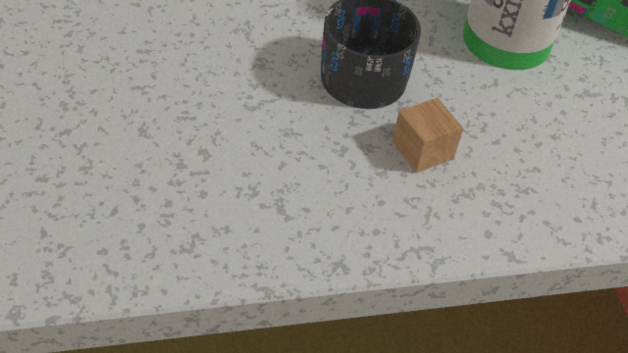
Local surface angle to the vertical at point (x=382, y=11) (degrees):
1°
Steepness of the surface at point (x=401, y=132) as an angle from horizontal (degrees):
90°
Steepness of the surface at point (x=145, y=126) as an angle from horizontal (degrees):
0°
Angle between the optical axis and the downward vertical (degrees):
40°
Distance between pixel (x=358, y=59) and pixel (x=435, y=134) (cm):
6.3 centimeters
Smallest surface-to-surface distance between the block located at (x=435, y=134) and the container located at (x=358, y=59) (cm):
2.6 centimeters
